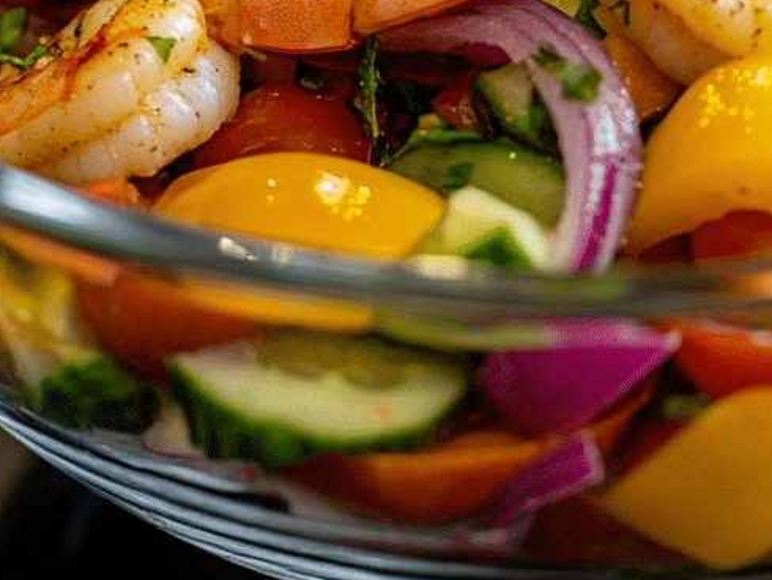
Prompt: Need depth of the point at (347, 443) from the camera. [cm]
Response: The camera is 35.6 cm from the point at (347, 443).

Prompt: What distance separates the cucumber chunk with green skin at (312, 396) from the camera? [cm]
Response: Looks like 35.6 cm.

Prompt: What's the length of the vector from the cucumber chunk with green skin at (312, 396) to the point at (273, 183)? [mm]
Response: My estimate is 34 mm.

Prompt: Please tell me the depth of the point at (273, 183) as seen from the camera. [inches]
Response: Depth: 15.0 in.

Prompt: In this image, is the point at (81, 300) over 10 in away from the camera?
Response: Yes.

